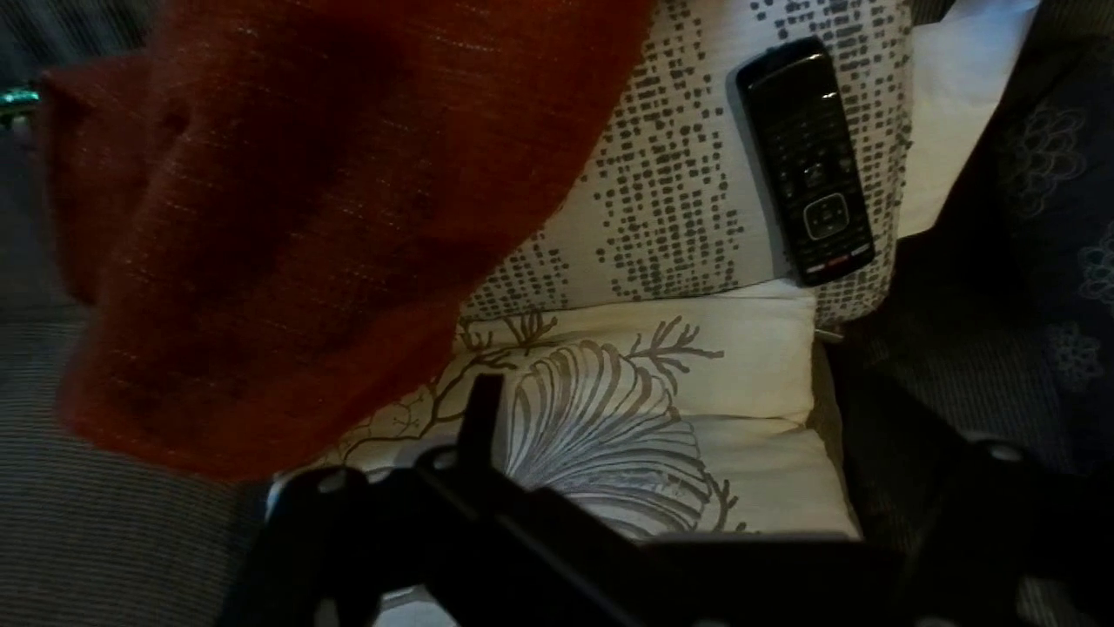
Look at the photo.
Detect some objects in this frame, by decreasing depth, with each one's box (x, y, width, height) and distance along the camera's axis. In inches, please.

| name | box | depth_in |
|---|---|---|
| dark floral pillow | [997, 40, 117, 431] | 18.7 |
| white shell print pillow | [318, 284, 538, 341] | 17.3 |
| black remote control | [735, 37, 141, 250] | 14.6 |
| red cloth | [40, 0, 612, 480] | 13.1 |

